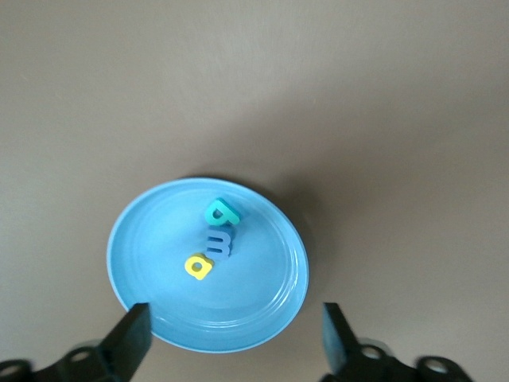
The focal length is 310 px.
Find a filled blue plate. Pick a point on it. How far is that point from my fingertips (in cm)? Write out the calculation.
Where the fingertips would meet: pixel (237, 311), depth ≈ 16.4 cm
Filled blue plate: pixel (143, 238), depth ≈ 30.6 cm
Ahead = object depth - fingertip depth = 30.6 - 16.4 = 14.2 cm
Right of the fingertips ≈ -10.3 cm
Down from the fingertips ≈ -1.9 cm
Distance = sqrt(ahead^2 + right^2 + down^2) = sqrt(14.2^2 + (-10.3)^2 + (-1.9)^2) = 17.6 cm
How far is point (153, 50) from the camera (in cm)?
26.2
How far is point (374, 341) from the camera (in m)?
0.35
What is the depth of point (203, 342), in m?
0.34
